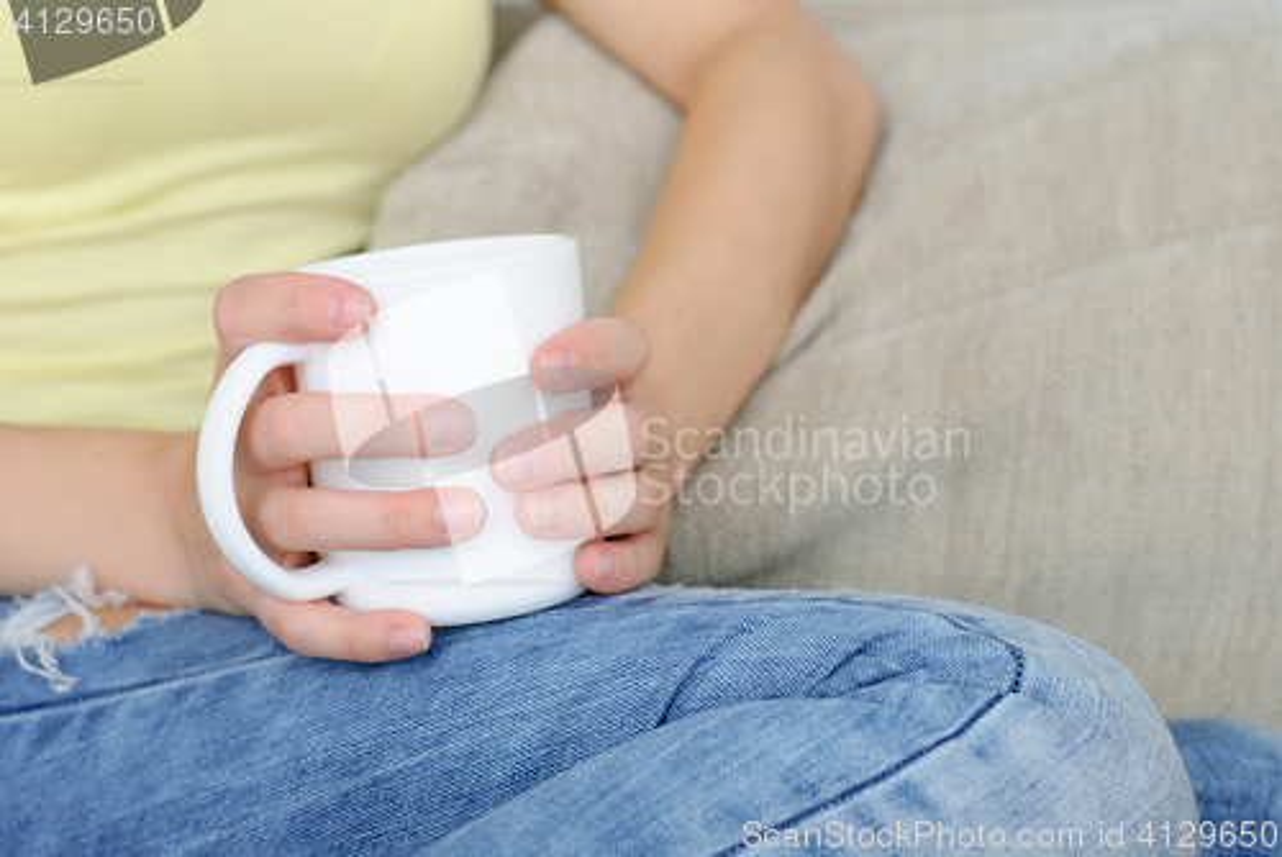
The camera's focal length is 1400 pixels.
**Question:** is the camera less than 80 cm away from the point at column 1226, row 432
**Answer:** yep

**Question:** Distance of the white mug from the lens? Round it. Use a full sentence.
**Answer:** The camera sees the white mug at a depth of 41 cm.

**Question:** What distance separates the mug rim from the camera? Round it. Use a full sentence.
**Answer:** The estimated depth of the mug rim from the camera is 46 cm.

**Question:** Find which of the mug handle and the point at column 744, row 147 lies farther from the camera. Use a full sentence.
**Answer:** For the mug handle versus the point at column 744, row 147, the deeper object is the point at column 744, row 147.

